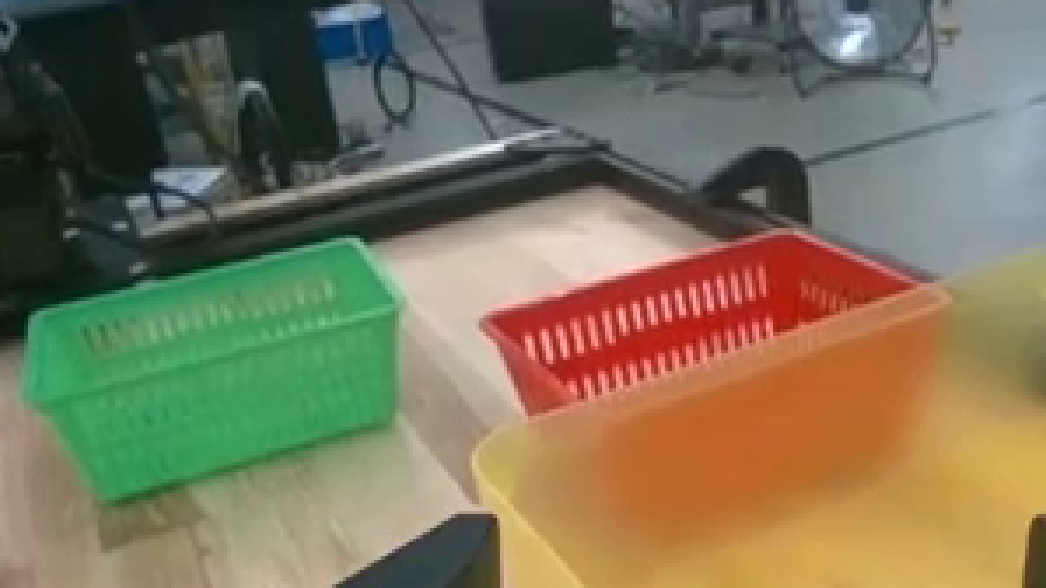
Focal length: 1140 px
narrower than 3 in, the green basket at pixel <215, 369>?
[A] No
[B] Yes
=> [A] No
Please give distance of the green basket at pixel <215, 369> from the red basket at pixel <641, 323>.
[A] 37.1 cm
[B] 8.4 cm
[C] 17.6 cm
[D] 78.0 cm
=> [C] 17.6 cm
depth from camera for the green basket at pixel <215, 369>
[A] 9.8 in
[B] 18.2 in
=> [B] 18.2 in
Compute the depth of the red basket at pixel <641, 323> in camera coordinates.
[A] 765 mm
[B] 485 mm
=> [B] 485 mm
